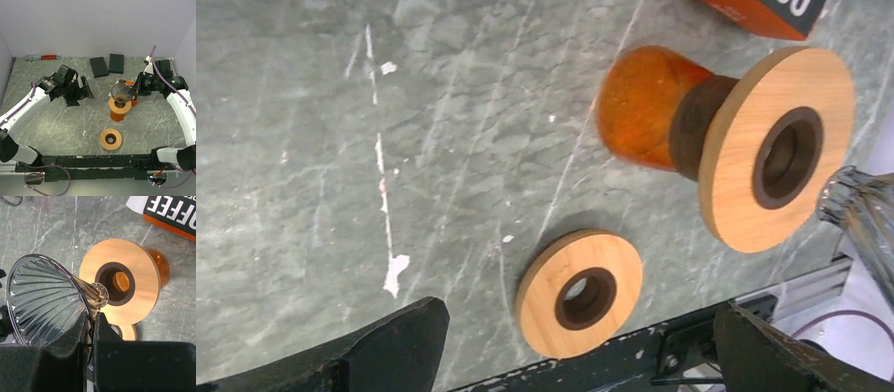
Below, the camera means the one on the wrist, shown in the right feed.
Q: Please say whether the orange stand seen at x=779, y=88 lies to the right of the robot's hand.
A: Yes
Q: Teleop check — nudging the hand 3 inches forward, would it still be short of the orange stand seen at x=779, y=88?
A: Yes
